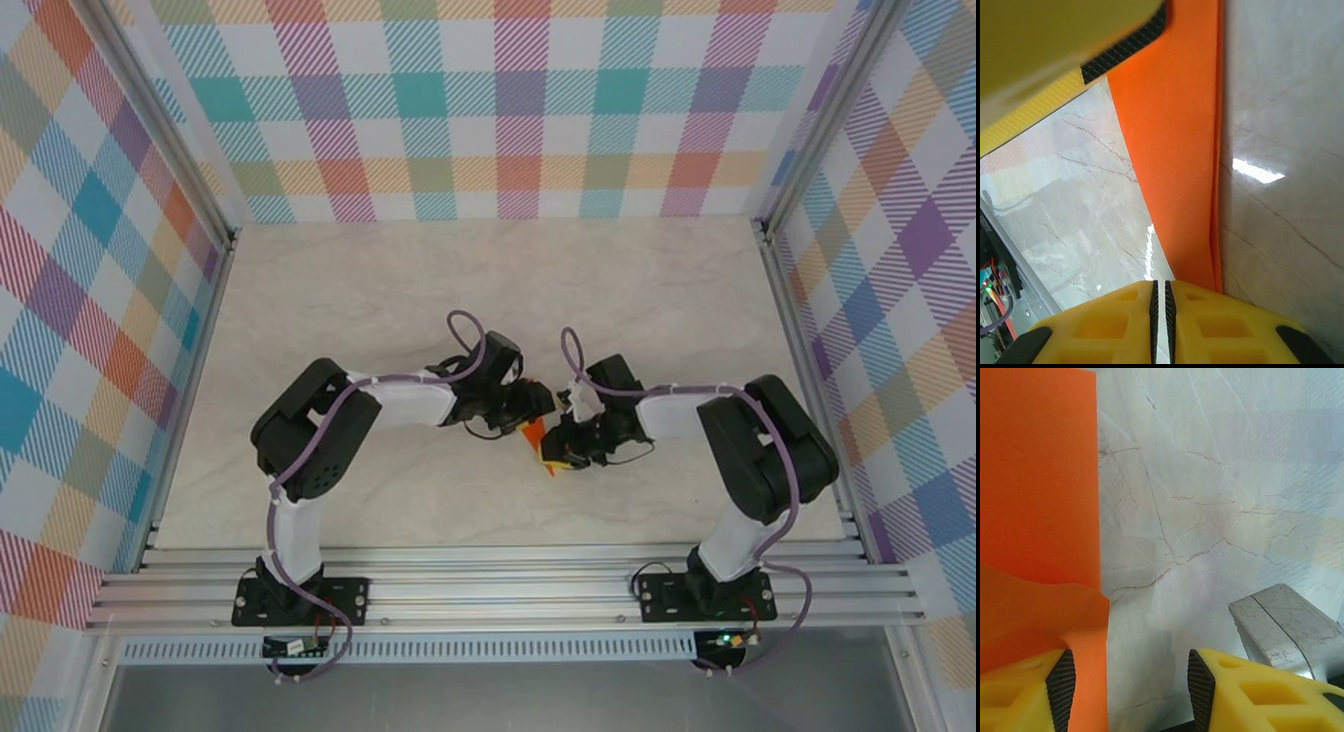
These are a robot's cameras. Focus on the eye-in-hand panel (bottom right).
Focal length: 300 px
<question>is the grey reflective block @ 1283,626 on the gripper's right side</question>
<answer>yes</answer>
